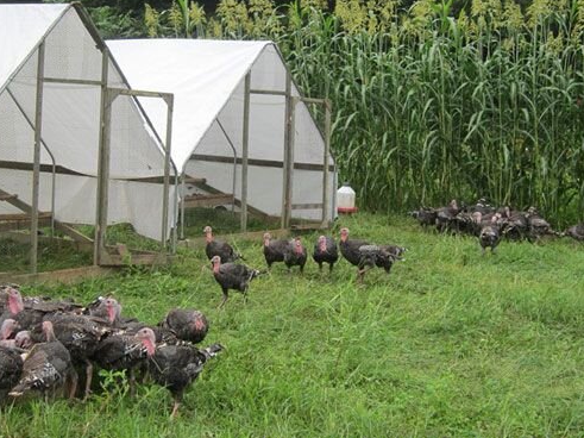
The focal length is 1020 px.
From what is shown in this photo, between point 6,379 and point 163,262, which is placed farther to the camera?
point 163,262

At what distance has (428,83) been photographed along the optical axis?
11795 mm

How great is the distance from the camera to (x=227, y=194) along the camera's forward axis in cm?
1111

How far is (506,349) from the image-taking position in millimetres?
6518

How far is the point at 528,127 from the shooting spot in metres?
11.4

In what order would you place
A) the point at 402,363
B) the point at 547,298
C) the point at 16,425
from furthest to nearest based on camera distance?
the point at 547,298 → the point at 402,363 → the point at 16,425

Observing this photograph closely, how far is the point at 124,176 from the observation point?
349 inches

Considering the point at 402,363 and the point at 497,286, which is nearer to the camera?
the point at 402,363

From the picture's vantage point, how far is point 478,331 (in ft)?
22.4

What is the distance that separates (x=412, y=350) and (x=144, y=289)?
2424 mm

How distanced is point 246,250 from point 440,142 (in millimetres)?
3183

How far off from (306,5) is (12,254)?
5847 mm

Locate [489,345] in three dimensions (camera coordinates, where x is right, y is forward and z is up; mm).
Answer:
(1281, 6580, -822)

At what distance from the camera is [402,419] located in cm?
501

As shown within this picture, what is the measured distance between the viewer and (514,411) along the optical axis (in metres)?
5.15

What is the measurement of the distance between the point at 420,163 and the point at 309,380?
679 cm

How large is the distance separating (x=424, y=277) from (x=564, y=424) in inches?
141

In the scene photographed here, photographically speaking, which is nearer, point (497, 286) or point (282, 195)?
point (497, 286)

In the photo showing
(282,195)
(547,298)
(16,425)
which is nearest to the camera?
(16,425)

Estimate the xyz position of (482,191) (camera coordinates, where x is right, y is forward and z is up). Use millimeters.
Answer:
(2256, 12044, 331)

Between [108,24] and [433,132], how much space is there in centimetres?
1150

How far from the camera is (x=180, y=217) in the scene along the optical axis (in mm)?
9984

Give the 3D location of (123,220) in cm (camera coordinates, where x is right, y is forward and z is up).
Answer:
(-153, 919, -2)
